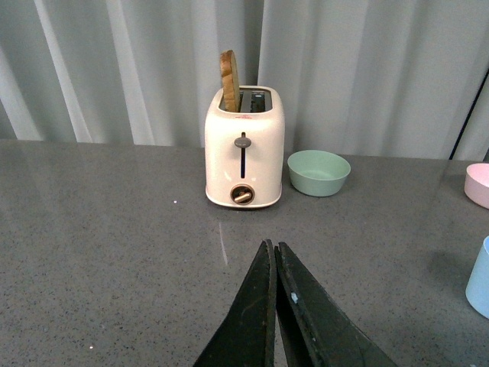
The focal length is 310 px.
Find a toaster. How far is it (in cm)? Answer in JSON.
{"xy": [243, 143], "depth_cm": 43.1}
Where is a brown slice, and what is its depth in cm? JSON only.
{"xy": [228, 60], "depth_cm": 48.5}
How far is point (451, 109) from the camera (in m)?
0.662
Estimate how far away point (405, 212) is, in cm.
54.0
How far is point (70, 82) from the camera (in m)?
0.667
